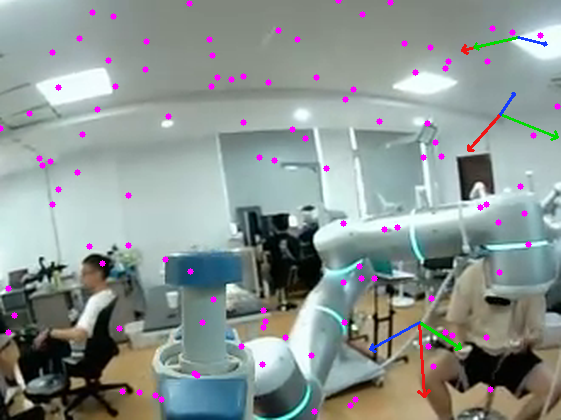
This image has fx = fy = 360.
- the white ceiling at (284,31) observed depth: 2.60 m.
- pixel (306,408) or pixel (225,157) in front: Pixel (306,408).
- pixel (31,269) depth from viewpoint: 4.36 m.
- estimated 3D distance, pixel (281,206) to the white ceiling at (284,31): 3.60 m.
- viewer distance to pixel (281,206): 5.93 m.
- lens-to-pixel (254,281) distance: 4.96 m.
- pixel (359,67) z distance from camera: 3.51 m.
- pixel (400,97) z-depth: 4.72 m.
